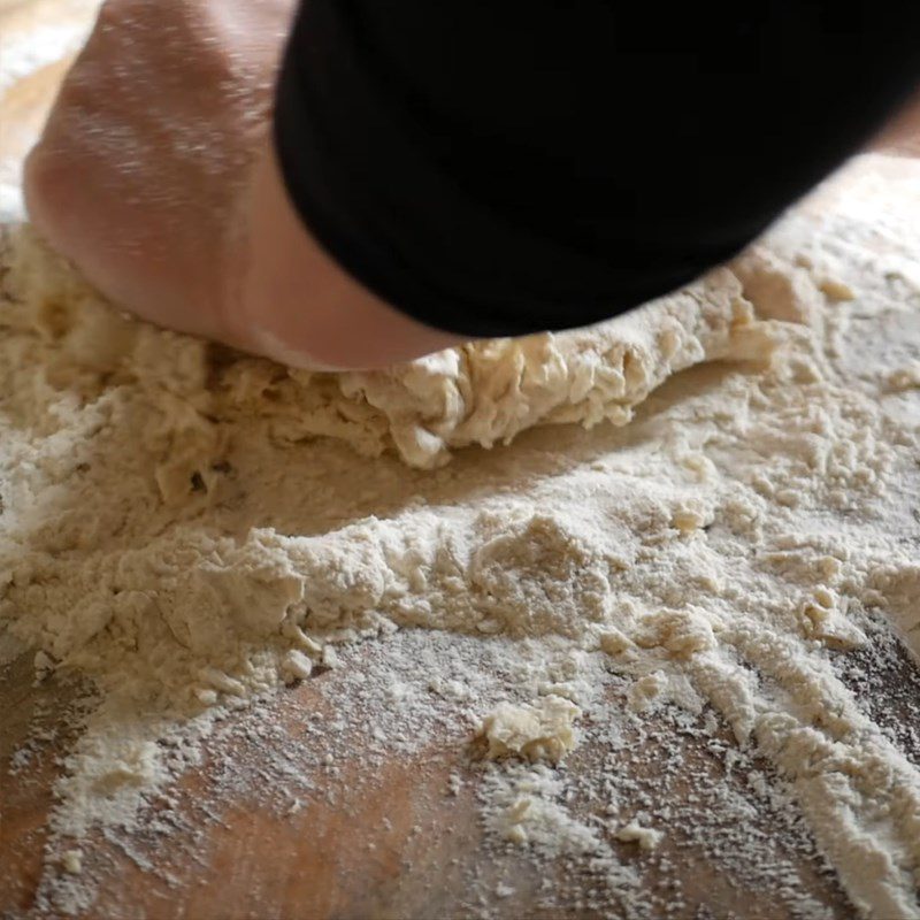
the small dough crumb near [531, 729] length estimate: 0.025 m
